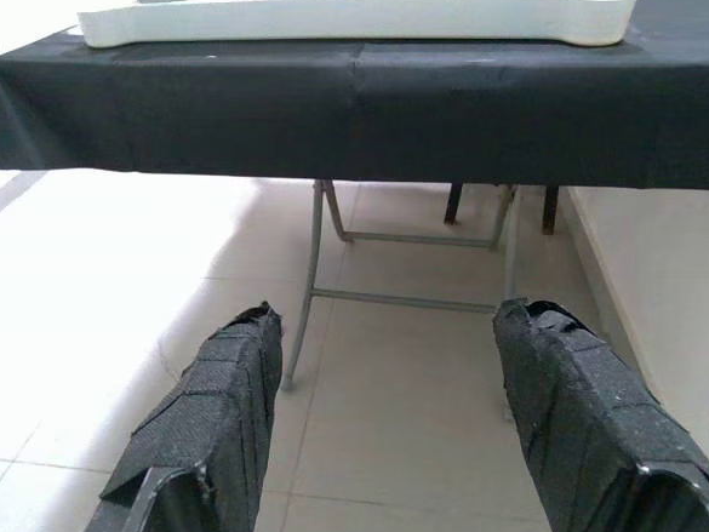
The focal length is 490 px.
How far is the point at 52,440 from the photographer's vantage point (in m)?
1.01

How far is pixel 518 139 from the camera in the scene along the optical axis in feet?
1.40

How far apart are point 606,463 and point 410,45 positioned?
46.2cm

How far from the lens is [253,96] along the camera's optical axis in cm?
47.0

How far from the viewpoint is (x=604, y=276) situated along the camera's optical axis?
1.11 meters

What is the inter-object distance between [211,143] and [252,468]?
472mm

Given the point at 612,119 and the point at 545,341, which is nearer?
the point at 545,341

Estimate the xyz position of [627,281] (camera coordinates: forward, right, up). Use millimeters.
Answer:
(999, 547, -32)

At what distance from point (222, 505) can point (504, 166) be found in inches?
16.63

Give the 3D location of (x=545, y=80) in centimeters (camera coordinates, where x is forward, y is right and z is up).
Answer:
(41.0, 15.8, 15.3)

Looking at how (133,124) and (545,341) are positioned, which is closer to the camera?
(545,341)

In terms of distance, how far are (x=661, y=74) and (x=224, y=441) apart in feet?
1.50

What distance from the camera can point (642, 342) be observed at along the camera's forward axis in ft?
3.00

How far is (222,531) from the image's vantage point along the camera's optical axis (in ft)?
0.21

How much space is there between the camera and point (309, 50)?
18.54 inches

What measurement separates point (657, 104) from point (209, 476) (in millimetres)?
451

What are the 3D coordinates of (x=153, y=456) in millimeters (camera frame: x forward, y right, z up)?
(61, -25, -24)

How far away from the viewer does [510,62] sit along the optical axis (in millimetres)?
421

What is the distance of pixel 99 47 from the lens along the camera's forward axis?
550 mm

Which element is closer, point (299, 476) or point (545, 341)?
point (545, 341)

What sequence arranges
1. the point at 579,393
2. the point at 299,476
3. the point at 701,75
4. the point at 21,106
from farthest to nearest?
the point at 299,476, the point at 21,106, the point at 701,75, the point at 579,393

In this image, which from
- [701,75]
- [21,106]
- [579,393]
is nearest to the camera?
[579,393]

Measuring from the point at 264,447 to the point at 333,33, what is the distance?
1.582 ft
